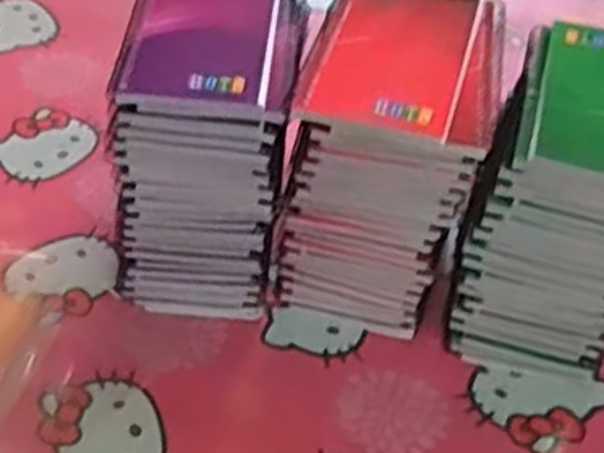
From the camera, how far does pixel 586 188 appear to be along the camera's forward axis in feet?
1.660

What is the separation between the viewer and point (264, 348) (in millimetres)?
604

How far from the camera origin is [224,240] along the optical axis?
0.583 m

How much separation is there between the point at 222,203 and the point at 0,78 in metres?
0.318

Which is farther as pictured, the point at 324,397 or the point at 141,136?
the point at 324,397

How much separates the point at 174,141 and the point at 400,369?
8.11 inches

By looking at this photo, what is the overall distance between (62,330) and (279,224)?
0.160m

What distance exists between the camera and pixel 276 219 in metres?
0.567

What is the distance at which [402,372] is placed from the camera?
23.53 inches

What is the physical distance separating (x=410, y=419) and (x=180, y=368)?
0.146 metres

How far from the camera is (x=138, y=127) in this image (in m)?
0.522

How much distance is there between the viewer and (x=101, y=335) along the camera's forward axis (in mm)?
601

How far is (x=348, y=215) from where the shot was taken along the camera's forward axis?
21.85 inches

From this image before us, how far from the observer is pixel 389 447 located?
55.7 cm

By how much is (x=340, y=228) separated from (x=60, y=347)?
0.635 feet

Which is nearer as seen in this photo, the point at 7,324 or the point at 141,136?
the point at 141,136

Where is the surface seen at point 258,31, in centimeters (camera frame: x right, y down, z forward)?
(-2.6, -11.1, 55.0)

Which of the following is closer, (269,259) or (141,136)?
(141,136)

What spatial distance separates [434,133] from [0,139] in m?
0.378

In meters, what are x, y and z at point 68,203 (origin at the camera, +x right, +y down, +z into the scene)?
(-0.172, -0.017, 0.683)

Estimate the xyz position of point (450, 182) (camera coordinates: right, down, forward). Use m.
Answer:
(0.079, -0.023, 0.520)
